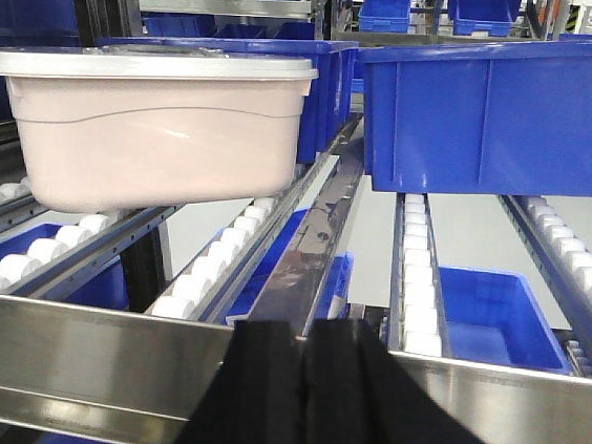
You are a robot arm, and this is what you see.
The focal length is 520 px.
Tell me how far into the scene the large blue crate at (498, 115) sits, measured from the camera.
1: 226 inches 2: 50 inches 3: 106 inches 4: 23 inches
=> 4: 23 inches
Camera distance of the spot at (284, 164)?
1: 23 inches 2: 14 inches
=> 1: 23 inches
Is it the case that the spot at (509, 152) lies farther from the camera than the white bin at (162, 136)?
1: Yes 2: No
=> 1: Yes
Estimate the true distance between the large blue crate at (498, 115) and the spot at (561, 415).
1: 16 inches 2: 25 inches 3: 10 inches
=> 1: 16 inches
